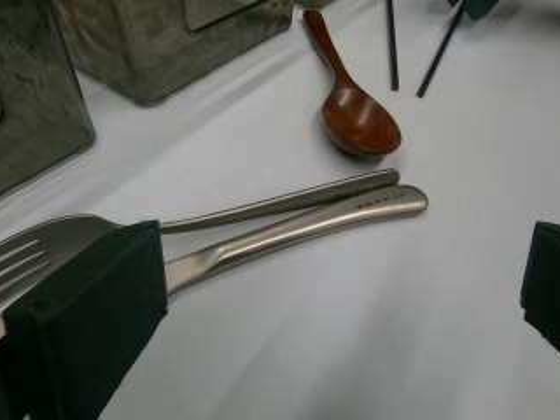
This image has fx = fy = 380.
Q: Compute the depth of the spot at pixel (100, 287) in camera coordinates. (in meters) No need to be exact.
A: I'd say 0.07 meters.
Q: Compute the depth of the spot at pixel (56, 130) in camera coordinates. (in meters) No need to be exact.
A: I'd say 0.18 meters.
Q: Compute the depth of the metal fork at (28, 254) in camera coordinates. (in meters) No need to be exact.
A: I'd say 0.14 meters.
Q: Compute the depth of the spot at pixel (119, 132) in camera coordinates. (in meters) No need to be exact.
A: I'd say 0.21 meters.
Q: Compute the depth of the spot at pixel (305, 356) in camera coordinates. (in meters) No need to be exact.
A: I'd say 0.14 meters.
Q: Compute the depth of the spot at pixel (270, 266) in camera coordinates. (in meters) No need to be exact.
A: I'd say 0.16 meters.
